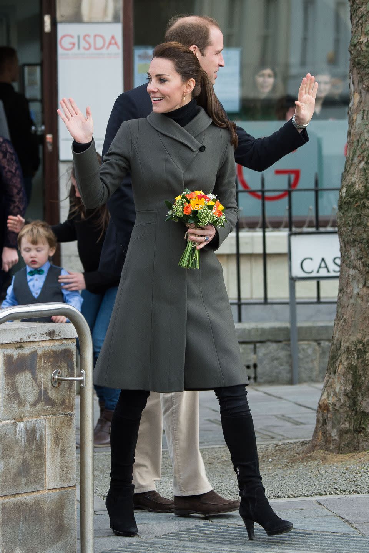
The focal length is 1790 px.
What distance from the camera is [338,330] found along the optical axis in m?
8.98

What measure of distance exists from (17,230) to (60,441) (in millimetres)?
4491

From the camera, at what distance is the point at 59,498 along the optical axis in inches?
233

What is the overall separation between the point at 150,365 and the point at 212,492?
0.98 metres

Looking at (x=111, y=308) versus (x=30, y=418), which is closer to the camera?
(x=30, y=418)

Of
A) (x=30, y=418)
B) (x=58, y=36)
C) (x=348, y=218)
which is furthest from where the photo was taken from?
(x=58, y=36)

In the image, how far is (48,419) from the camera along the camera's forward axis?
19.2 ft

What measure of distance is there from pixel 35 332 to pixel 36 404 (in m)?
0.23

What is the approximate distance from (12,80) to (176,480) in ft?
33.6

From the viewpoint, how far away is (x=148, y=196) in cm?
664

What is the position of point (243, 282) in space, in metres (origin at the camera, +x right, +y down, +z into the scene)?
(0.56, 0.06, 16.95)

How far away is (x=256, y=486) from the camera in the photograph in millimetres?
6309

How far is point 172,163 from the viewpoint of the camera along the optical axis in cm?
657

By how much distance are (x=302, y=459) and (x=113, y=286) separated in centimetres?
169

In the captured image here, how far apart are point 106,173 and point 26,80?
38.2ft

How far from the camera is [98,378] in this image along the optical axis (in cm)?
662

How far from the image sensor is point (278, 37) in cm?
1787

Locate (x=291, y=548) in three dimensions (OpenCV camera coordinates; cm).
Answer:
(37, 95, 623)

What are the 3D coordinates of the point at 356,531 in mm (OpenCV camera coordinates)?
(645, 956, 6691)

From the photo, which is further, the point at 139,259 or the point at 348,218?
the point at 348,218

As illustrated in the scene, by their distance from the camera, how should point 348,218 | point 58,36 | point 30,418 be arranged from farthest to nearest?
point 58,36 → point 348,218 → point 30,418

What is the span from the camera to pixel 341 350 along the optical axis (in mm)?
8891

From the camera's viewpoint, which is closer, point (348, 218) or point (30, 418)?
point (30, 418)
